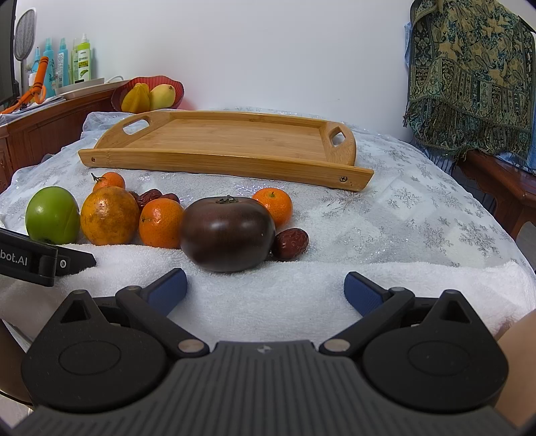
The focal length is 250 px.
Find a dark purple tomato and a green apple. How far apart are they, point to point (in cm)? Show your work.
Dark purple tomato: pixel (227, 232), depth ≈ 14.6 cm
Green apple: pixel (53, 214), depth ≈ 15.5 cm
Offset across the image ≈ 15.8 cm
Depth offset = 15.5 − 14.6 = 0.9 cm
Distance = √(offset across the image² + depth offset²) = √(15.8² + 0.9²) = 15.8 cm
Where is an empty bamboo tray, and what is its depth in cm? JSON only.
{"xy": [231, 141], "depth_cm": 35.9}
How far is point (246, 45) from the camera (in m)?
0.655
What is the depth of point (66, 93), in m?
0.451
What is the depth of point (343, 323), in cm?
12.8
